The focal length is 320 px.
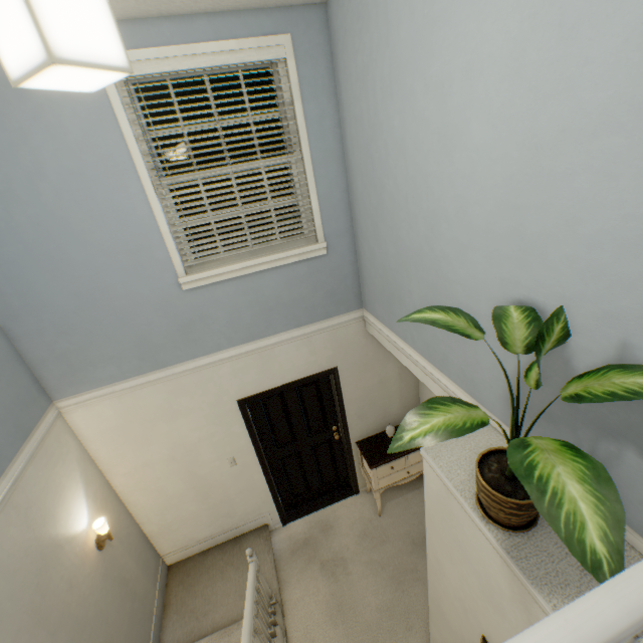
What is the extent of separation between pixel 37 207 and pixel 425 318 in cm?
269

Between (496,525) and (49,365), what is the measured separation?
10.8 ft

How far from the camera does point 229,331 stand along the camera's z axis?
3.02 meters

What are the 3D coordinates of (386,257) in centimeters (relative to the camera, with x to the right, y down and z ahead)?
(51, -50, 254)

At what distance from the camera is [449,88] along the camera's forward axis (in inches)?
57.7

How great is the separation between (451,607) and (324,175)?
3.30m

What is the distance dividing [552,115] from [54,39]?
4.64 feet

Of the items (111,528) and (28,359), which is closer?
(28,359)

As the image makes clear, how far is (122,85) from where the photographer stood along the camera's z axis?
217cm

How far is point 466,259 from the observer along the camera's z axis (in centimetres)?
168

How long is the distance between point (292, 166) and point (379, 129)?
0.87 meters

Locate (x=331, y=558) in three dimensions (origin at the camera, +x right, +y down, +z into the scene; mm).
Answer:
(114, 2820, 3832)

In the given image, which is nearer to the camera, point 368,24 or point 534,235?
point 534,235

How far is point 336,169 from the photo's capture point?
108 inches

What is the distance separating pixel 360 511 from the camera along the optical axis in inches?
168

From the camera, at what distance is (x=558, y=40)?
1007 mm

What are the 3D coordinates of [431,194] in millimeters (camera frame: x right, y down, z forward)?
(616, -711, 1800)

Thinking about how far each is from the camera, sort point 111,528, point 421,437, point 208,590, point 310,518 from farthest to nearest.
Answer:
point 310,518 → point 208,590 → point 111,528 → point 421,437

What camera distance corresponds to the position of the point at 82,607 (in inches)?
94.7

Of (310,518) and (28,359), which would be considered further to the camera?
(310,518)

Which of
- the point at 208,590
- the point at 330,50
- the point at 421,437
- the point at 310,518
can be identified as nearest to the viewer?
the point at 421,437

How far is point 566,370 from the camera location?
51.7 inches

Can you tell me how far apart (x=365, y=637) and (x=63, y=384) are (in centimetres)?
369
